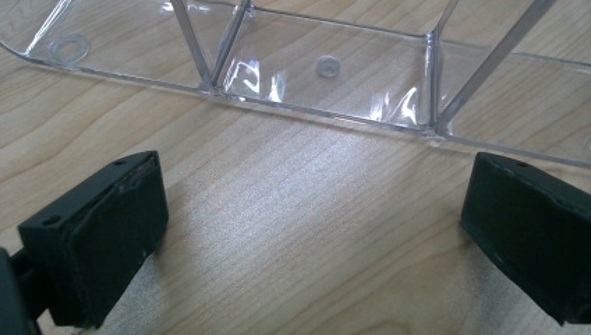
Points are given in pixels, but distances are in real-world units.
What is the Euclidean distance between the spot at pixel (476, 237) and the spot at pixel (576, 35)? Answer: approx 11.1 centimeters
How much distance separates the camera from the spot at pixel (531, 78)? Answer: Looks like 11.9 centimeters.
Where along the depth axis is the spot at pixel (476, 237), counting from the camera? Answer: The spot at pixel (476, 237) sits about 8.5 centimeters away.
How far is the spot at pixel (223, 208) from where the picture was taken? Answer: Depth: 9.7 centimeters.
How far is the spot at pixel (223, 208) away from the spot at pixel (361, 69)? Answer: Best guess: 7.5 centimeters.
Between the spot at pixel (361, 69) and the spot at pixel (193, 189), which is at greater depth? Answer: The more distant is the spot at pixel (361, 69).
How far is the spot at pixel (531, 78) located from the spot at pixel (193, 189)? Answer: It comes to 13.6 centimeters.
